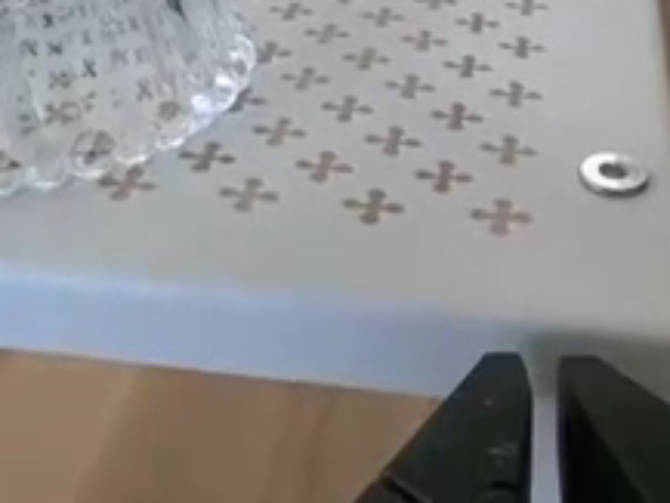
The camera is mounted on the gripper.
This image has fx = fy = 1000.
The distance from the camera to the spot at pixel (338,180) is 13.3 centimeters.
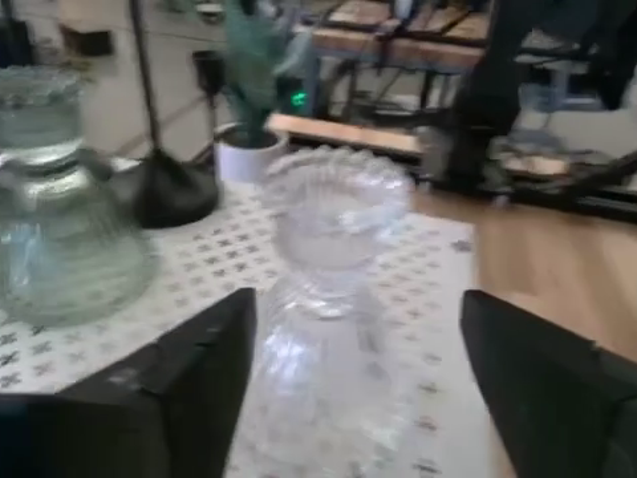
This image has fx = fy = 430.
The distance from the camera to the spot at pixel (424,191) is 62.3 centimeters.
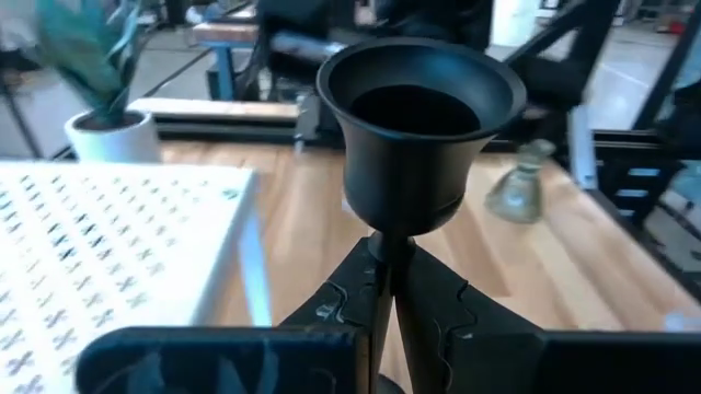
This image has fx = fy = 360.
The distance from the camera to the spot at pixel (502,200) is 44.7 centimeters.
